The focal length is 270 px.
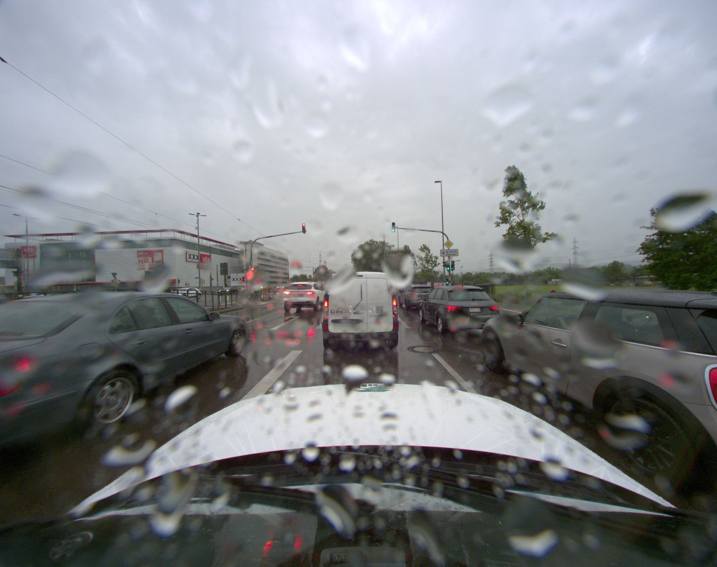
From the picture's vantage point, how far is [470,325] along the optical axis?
724 centimetres

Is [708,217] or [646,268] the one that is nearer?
[708,217]

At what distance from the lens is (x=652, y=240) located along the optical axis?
31.0m

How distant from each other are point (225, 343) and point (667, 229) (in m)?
43.5

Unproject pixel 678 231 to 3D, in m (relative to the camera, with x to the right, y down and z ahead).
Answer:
(35.39, -5.60, 30.17)

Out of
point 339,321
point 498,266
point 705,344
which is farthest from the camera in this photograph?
point 498,266

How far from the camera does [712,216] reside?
2582 cm

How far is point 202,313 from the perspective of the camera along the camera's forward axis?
4655mm

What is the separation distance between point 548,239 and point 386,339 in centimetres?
1458

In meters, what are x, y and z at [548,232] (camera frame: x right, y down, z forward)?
(10.60, -2.79, 15.33)

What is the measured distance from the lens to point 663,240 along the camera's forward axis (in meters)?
29.9

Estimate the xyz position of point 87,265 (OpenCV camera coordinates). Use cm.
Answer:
(-1979, -120, 1922)

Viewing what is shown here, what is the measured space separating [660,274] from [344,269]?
1661 inches

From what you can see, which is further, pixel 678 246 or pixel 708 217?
pixel 678 246

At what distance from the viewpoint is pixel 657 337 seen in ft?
7.26

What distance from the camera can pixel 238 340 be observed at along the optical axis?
18.9ft

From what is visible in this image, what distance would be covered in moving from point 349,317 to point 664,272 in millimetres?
41069

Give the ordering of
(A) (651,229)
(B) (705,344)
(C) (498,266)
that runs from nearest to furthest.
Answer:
(B) (705,344)
(C) (498,266)
(A) (651,229)

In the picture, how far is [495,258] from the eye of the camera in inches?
862

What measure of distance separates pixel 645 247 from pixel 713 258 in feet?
16.5

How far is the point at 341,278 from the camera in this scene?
5.94 m

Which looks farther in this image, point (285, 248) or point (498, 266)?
point (498, 266)

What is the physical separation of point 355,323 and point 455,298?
3.14m
